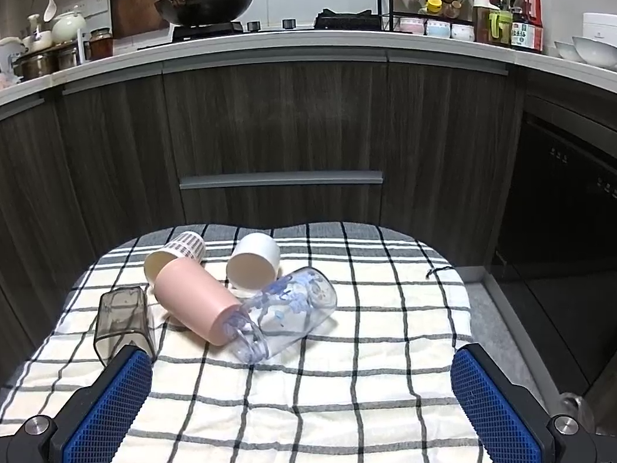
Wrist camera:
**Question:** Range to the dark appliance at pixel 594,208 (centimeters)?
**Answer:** 58.3 cm

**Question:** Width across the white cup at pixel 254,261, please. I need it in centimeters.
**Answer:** 6.3 cm

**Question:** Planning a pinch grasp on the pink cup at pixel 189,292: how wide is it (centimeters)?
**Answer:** 6.6 cm

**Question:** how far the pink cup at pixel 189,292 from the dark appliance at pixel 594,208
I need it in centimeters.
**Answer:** 78.6 cm

